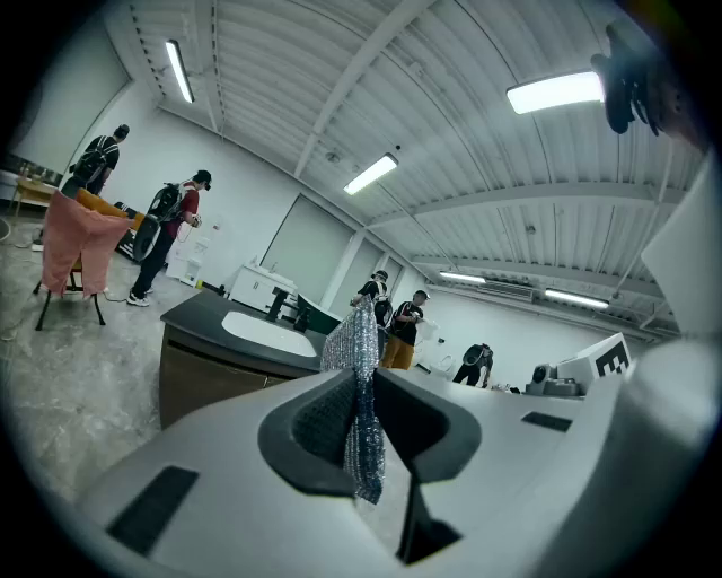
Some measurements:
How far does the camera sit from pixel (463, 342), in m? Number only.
3.941
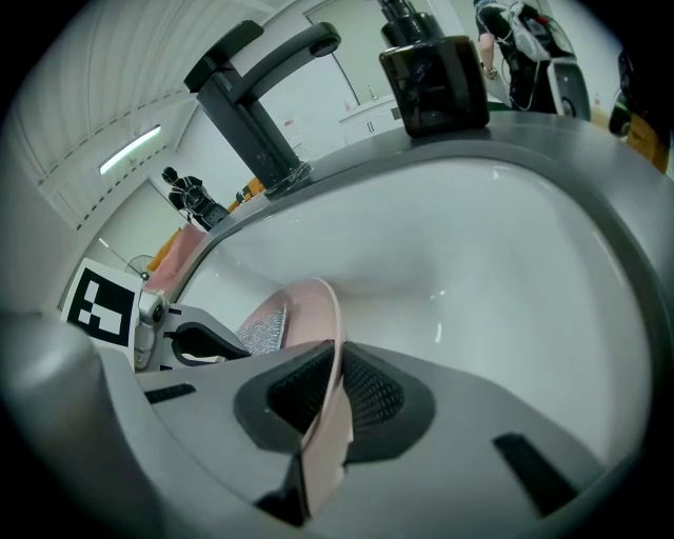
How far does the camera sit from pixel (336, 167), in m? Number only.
0.130
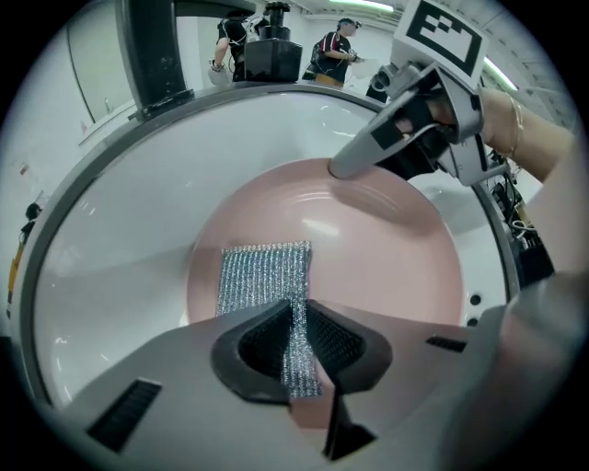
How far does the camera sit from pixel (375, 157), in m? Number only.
0.094
